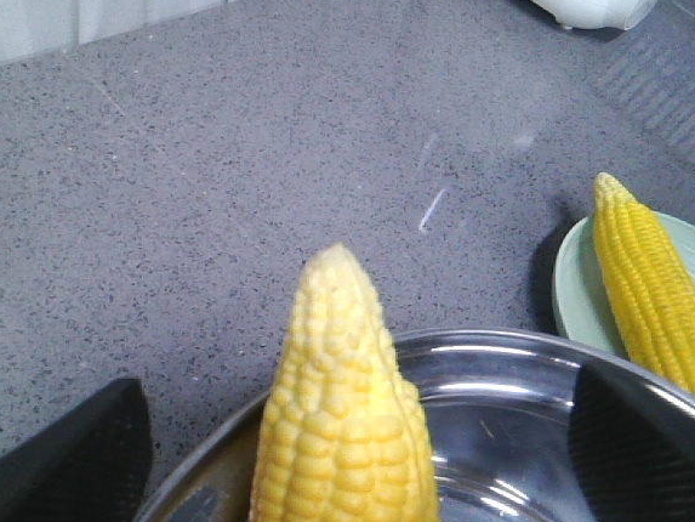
What lateral offset do the fingertips have to make up to be aligned with the pale yellow corn cob at pixel (343, 498)? (in cm) Answer in a sentence. -> In the left-right direction, the pale yellow corn cob at pixel (343, 498) is displaced from the claw by 0.3 centimeters left.
For this image, determine the depth of the pale yellow corn cob at pixel (343, 498). (in cm) Answer in a sentence. -> The camera's distance to the pale yellow corn cob at pixel (343, 498) comes out to 12.0 centimeters.
wrist cam: the pale yellow corn cob at pixel (343, 498) above or below the jaws' center line, how far
(in cm) Answer in a sentence. -> Relative to where the jaws point in the wrist view, the pale yellow corn cob at pixel (343, 498) is 1.6 centimeters down.
